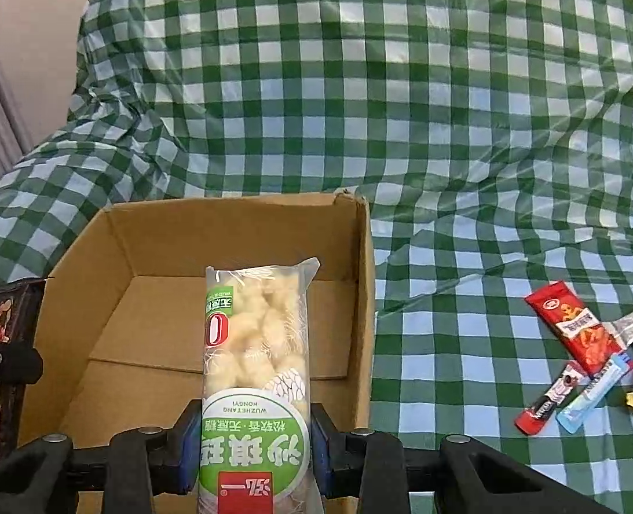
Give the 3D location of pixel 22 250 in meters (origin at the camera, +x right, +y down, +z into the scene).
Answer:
(-0.311, -0.015, 0.389)

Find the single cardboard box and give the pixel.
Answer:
(354,293)

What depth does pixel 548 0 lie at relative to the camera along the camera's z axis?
484mm

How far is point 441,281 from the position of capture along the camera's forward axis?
0.48 meters

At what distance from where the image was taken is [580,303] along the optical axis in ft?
1.39

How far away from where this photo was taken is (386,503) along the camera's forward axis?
0.07 metres

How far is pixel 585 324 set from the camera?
0.40 m

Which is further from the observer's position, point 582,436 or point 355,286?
point 355,286

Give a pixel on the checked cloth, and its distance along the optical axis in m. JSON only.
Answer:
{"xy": [435, 96], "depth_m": 0.564}

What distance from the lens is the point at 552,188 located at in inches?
21.84

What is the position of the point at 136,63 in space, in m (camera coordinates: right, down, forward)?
(-0.271, -0.316, 0.600)

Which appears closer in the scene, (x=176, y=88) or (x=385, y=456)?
(x=385, y=456)

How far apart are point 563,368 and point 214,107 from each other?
570 mm

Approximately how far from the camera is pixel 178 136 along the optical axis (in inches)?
24.84

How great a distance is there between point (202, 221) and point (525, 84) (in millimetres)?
482

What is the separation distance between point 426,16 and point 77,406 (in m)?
0.64

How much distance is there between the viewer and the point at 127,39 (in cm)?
57.7

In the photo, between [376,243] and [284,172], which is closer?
[376,243]

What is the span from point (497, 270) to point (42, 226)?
0.53 m
